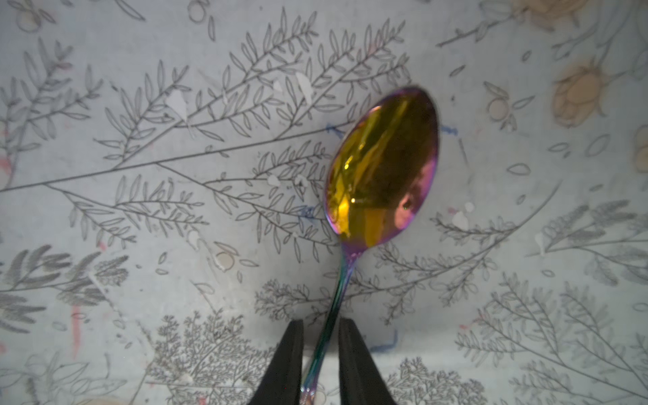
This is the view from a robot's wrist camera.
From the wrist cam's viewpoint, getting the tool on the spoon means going up.
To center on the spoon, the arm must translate right.
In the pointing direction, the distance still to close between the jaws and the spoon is 0.6 centimeters.
